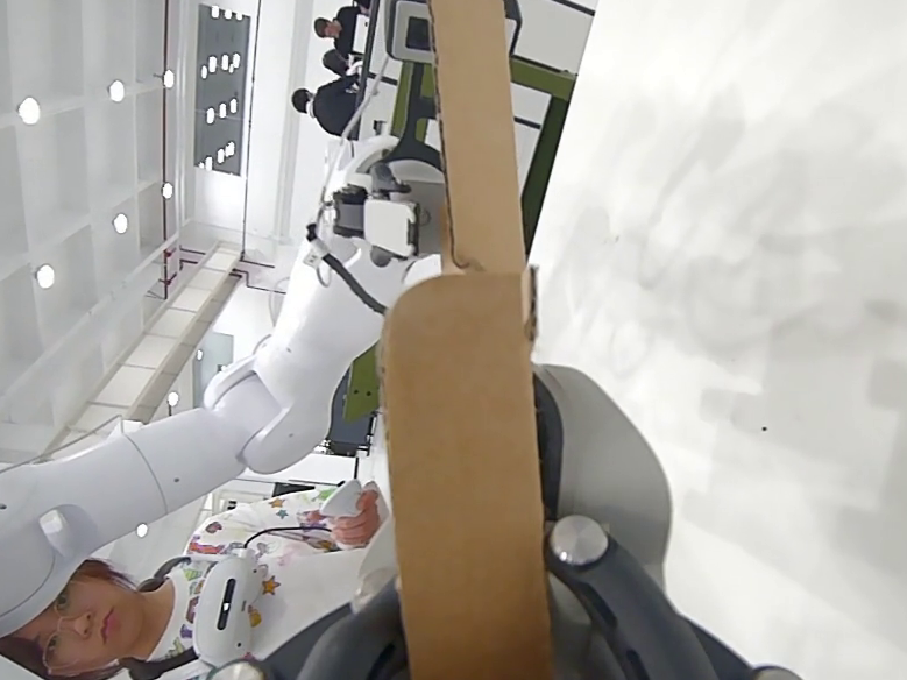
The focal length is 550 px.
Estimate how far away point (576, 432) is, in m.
0.105
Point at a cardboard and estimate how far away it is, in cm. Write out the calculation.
Position in the image: (456, 340)
Edge pixels: (382, 374), (530, 364)
Size in pixels = sqrt((530 - 382)^2 + (374 - 364)^2) = 148 px
Physical size ≈ 2.1 cm
Distance = focal length * physical size / size in pixels = 550 * 2.1 / 148 = 7.8 cm
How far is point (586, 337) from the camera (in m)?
0.482
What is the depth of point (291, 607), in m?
0.860
